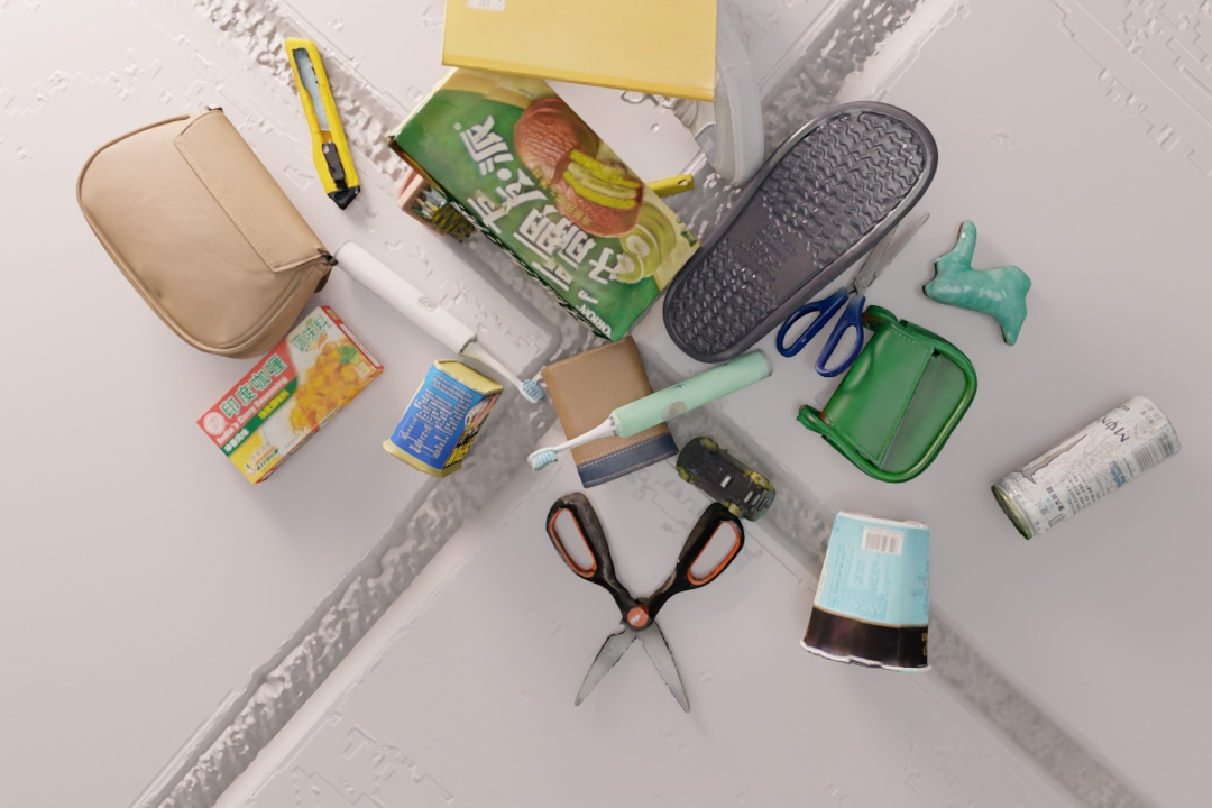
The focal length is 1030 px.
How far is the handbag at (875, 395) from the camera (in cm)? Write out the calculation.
Opposite edges: (934, 333), (850, 462)
True span parallel to the image plane ~ 13.1 cm
Span in the image = sqrt((934 - 850)**2 + (462 - 333)**2) = 154 px
Depth = focal length * true span / span in the image = 1030 * 13.1 / 154 = 87.6 cm
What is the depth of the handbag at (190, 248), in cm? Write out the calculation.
Opposite edges: (127, 133), (284, 336)
True span parallel to the image plane ~ 21.8 cm
Span in the image = sqrt((284 - 127)**2 + (336 - 133)**2) = 257 px
Depth = focal length * true span / span in the image = 1030 * 21.8 / 257 = 87.4 cm
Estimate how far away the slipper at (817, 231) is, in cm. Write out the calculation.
Opposite edges: (910, 113), (677, 347)
True span parallel to the image plane ~ 27.6 cm
Span in the image = sqrt((910 - 677)**2 + (347 - 113)**2) = 330 px
Depth = focal length * true span / span in the image = 1030 * 27.6 / 330 = 86.1 cm
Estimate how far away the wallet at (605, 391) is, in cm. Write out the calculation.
Opposite edges: (586, 350), (633, 472)
True span parallel to the image plane ~ 11.5 cm
Span in the image = sqrt((633 - 586)**2 + (472 - 350)**2) = 131 px
Depth = focal length * true span / span in the image = 1030 * 11.5 / 131 = 90.4 cm
